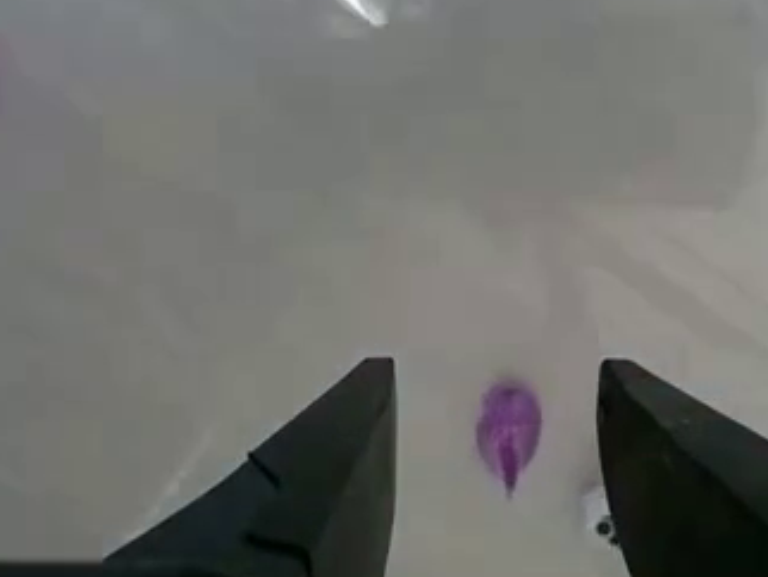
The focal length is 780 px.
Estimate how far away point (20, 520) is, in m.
0.198
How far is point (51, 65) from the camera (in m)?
0.155
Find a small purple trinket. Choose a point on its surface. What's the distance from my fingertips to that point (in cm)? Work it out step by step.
Where the fingertips would meet: at (517, 405), depth ≈ 10.9 cm
Small purple trinket: at (506, 427), depth ≈ 18.0 cm
Ahead = object depth − fingertip depth = 18.0 − 10.9 = 7.1 cm
Right of the fingertips ≈ 0.5 cm
Down from the fingertips ≈ 1.7 cm
Distance = √(ahead² + right² + down²) = √(7.1² + 0.5² + 1.7²) = 7.3 cm
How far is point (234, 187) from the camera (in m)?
0.162
